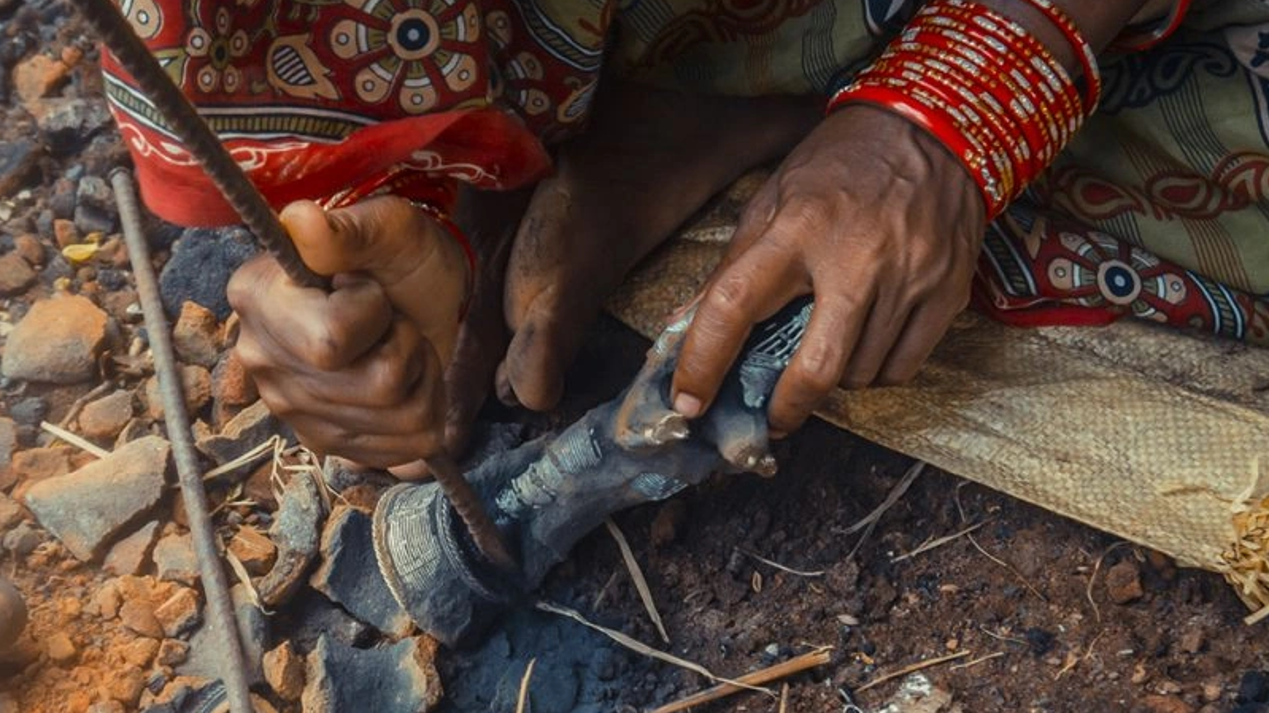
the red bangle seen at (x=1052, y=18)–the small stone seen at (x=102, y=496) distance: 39 centimeters
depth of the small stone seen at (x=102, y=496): 72 centimeters
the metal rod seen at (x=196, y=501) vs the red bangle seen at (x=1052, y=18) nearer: The red bangle
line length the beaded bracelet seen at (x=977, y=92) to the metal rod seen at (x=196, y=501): 32 centimeters
